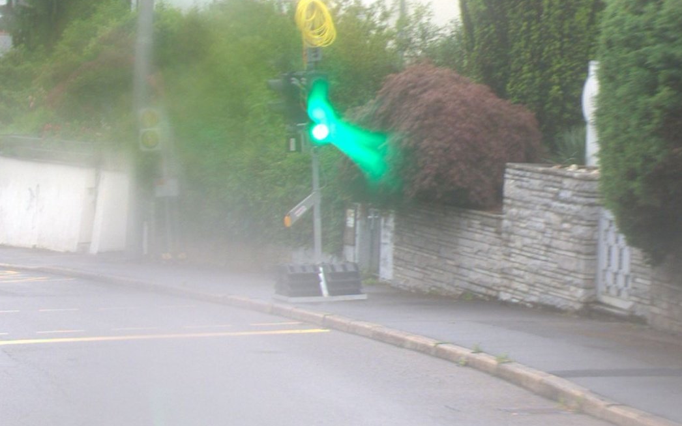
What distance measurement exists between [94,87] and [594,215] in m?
33.4

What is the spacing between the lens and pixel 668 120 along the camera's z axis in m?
20.0

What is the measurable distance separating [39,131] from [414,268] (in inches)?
1168

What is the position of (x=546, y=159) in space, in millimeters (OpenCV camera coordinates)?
(2676, -689, 29129)

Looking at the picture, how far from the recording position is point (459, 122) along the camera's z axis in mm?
28557

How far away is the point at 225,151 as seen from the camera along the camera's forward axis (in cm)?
3985

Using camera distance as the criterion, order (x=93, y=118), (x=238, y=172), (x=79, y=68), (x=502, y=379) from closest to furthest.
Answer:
(x=502, y=379) < (x=238, y=172) < (x=93, y=118) < (x=79, y=68)

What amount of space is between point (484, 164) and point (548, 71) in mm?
1957

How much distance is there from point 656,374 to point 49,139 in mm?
40666

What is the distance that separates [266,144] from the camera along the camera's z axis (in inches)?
1514

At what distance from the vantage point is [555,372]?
1788cm

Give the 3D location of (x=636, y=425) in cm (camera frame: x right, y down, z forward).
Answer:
(193, 138, 1458)

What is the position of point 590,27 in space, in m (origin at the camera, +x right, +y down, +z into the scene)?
(3.30, -2.45, 29.63)

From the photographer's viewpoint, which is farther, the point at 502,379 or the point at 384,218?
the point at 384,218

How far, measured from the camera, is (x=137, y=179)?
47696mm

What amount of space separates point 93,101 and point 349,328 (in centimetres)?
3333

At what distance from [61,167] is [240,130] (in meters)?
14.4

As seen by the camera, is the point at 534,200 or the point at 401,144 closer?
the point at 534,200

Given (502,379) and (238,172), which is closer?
(502,379)

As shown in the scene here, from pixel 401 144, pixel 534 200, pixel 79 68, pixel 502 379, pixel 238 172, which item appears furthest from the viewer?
pixel 79 68

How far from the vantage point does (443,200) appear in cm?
2927

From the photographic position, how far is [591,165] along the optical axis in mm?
28677

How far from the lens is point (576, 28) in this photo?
29477 millimetres
